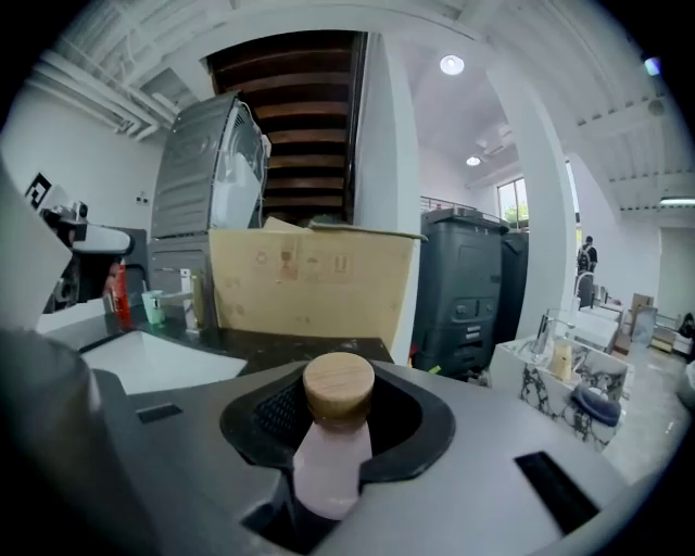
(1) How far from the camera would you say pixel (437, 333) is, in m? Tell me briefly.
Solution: 0.733 m, roughly.
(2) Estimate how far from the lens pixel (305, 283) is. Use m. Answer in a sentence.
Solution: I'd estimate 0.368 m.
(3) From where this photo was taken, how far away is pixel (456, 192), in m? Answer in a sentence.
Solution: It's about 3.088 m away.
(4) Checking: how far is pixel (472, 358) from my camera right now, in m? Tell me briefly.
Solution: Around 0.763 m.
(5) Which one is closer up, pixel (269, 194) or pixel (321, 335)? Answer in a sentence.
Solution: Pretty sure it's pixel (321, 335).
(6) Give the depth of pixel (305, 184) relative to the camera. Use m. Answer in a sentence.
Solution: The camera is 1.843 m from pixel (305, 184).
